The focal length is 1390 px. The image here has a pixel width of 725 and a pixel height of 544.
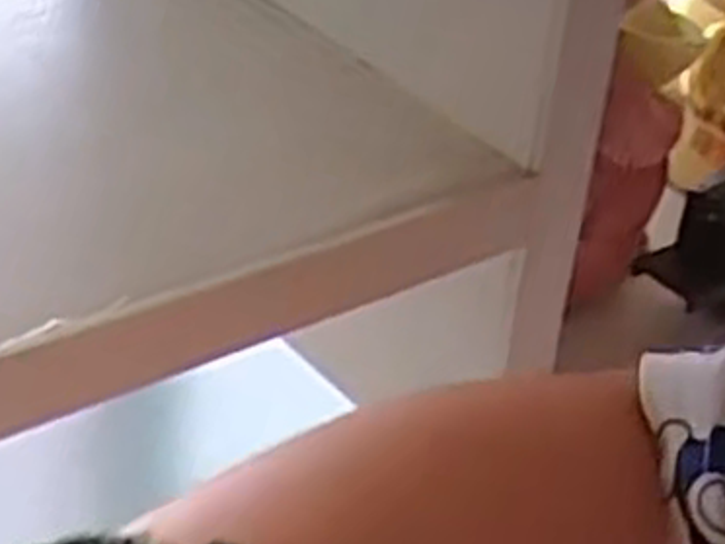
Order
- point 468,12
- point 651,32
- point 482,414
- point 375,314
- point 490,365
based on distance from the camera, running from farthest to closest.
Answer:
point 468,12, point 651,32, point 490,365, point 375,314, point 482,414

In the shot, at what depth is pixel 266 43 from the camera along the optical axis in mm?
449

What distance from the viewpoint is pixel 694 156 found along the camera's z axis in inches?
23.74

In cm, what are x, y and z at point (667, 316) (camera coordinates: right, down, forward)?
(11.6, 1.7, 52.7)

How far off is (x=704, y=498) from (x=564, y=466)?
29mm

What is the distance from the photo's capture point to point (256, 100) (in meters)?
0.436

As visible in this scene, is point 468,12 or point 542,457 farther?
point 468,12

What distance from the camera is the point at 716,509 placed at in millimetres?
280

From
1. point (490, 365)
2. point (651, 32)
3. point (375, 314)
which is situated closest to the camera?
point (375, 314)

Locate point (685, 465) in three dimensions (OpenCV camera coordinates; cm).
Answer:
(6.7, 4.0, 28.7)

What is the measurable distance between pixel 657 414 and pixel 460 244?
0.103m

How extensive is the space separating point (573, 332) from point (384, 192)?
176 mm

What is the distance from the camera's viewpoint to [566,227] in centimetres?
39.2

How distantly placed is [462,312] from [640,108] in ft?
0.412

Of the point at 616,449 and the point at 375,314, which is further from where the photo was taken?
the point at 375,314

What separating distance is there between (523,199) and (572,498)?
11.9cm

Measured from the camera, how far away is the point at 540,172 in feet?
1.250

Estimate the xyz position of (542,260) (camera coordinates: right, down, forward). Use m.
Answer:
(0.052, -0.003, 0.397)

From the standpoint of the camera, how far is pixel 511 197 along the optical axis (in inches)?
15.07

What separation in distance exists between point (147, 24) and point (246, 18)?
0.033 metres

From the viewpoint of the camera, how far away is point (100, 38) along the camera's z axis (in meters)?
0.454

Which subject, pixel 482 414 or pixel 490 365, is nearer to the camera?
pixel 482 414

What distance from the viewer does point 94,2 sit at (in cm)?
46.7
